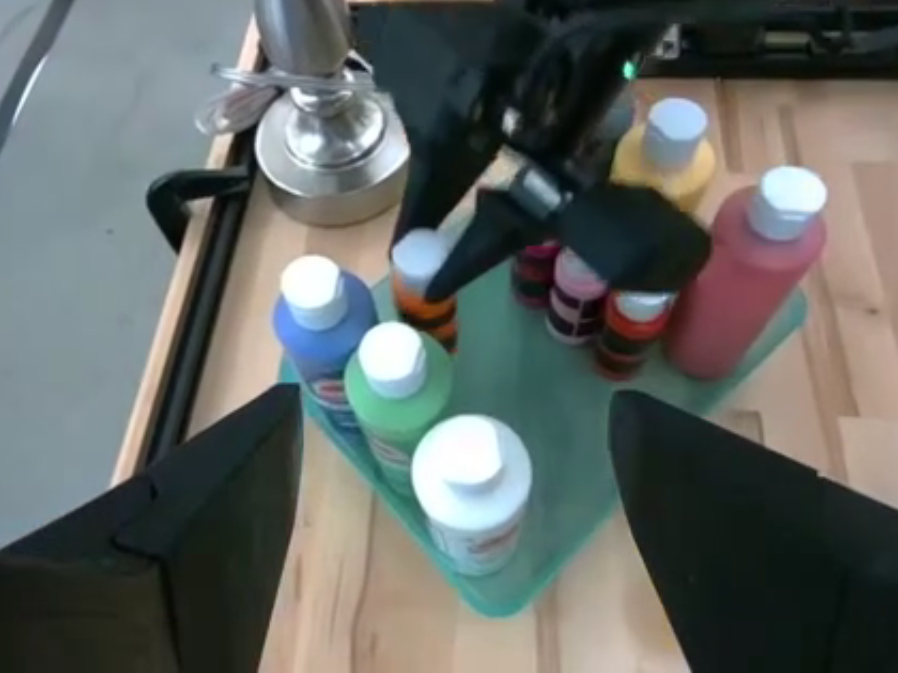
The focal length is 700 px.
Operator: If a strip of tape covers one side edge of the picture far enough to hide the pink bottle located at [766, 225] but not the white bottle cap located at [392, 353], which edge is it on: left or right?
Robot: Right.
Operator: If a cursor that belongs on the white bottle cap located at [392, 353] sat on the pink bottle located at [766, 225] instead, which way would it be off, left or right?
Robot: Right.
